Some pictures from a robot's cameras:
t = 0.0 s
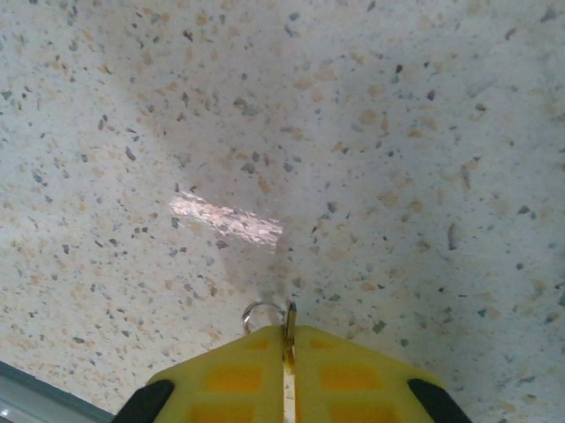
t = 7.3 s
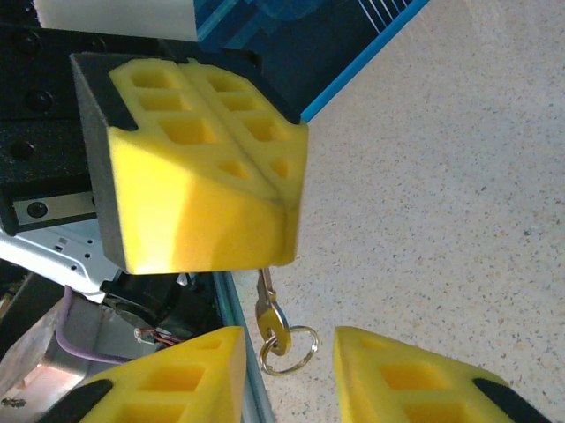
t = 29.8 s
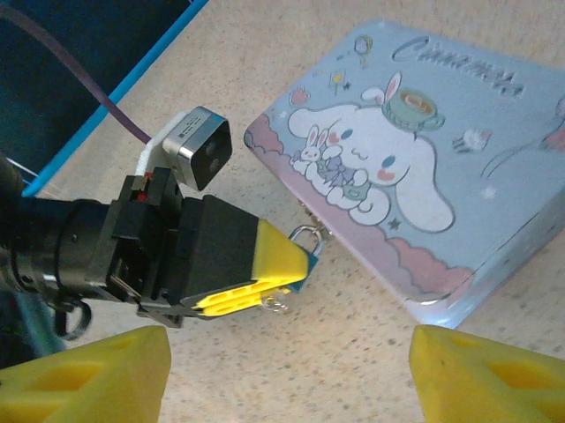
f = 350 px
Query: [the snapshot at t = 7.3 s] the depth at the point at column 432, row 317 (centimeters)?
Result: around 28.9 centimetres
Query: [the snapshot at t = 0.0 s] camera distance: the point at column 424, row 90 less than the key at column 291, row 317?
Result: yep
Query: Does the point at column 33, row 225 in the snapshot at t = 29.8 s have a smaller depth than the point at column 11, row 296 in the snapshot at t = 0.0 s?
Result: nope
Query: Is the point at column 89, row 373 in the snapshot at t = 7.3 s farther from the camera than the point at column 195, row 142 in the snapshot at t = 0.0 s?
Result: yep
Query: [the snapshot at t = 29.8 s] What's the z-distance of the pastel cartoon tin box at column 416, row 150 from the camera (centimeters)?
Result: around 17.7 centimetres
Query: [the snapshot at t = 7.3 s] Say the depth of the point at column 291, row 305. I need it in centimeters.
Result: around 40.7 centimetres
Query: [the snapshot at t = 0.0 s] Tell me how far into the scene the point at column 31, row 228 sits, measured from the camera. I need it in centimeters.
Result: around 11.8 centimetres
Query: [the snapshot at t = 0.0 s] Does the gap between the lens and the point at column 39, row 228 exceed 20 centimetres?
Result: nope
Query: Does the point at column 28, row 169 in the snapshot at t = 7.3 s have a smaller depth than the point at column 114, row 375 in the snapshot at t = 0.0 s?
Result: yep
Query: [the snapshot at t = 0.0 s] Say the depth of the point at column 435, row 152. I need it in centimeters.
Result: around 7.3 centimetres
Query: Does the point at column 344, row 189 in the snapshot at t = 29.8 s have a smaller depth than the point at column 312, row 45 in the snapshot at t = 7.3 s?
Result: yep
